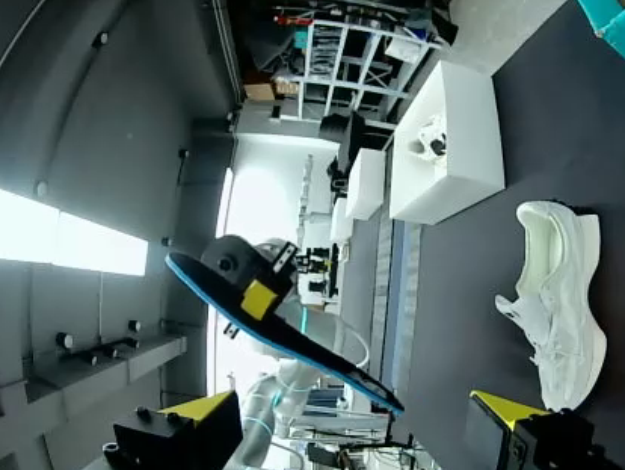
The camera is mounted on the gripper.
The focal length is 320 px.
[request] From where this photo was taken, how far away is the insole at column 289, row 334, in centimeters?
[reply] 27.7 cm
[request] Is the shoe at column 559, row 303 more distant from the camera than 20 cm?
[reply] Yes
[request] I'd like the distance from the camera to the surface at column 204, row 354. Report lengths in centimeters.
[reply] 464.7 cm
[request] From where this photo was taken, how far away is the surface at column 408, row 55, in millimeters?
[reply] 3119 mm
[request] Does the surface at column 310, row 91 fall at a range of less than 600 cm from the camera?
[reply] Yes
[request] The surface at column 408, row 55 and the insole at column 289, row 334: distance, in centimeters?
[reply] 373.7 cm
